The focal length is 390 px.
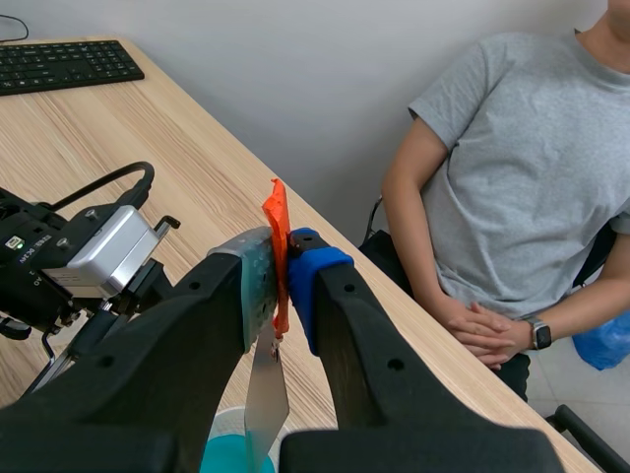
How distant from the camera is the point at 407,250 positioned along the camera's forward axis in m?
0.766

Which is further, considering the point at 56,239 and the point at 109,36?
the point at 109,36

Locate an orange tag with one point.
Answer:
[278,230]

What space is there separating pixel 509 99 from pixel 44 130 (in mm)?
776

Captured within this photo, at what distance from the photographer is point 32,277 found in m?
0.217

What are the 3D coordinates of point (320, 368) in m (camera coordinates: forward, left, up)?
(0.442, 0.000, -0.153)

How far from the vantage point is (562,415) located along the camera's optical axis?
40.87 inches

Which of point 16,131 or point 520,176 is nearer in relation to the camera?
point 16,131

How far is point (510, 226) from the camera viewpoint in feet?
2.337

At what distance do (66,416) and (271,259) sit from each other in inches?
2.85

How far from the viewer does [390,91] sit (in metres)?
0.897

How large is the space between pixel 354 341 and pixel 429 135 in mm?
785

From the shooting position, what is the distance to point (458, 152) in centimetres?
77.2

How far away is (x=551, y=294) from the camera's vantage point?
2.557 ft

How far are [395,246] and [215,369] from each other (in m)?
0.730

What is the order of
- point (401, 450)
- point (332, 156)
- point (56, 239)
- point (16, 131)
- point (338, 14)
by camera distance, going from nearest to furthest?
point (401, 450) < point (56, 239) < point (16, 131) < point (338, 14) < point (332, 156)

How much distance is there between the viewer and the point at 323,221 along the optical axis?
1.978 feet

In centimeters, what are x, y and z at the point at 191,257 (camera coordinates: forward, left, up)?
(48.9, 16.4, -2.9)
